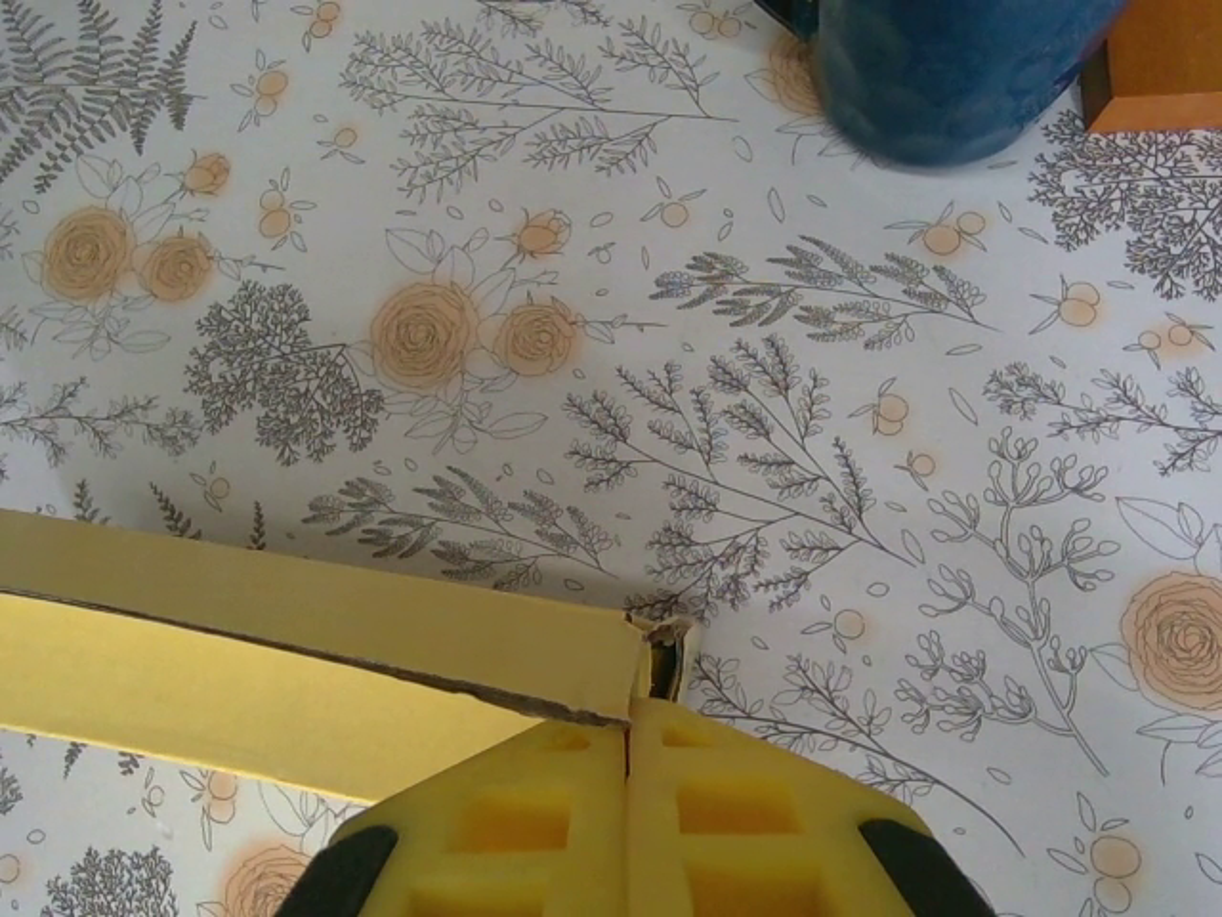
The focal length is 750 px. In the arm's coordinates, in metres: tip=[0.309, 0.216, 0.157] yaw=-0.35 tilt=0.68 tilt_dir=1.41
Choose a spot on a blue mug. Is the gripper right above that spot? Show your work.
Blue mug: pixel (927, 81)
Where the gripper would land: (690, 675)
Gap right in the image ≈ 0.075 m
Gap up in the image ≈ 0.160 m
Image right, in the arm's axes = (cos(yaw), sin(yaw)) = (cos(-0.35), sin(-0.35)) = (0.939, -0.343)
Image up, in the arm's axes = (-sin(yaw), cos(yaw)) = (0.343, 0.939)
Move = gap right × image right + gap up × image up = 0.075 × (0.939, -0.343) + 0.160 × (0.343, 0.939) = (0.125, 0.125) m
Goal = tip + move = (0.309, 0.216) + (0.125, 0.125) = (0.434, 0.341) m
Length of the move = √(0.125² + 0.125²) = 0.177 m
Lined up (within 0.02 m)? 0.177 ≥ 0.02, so no
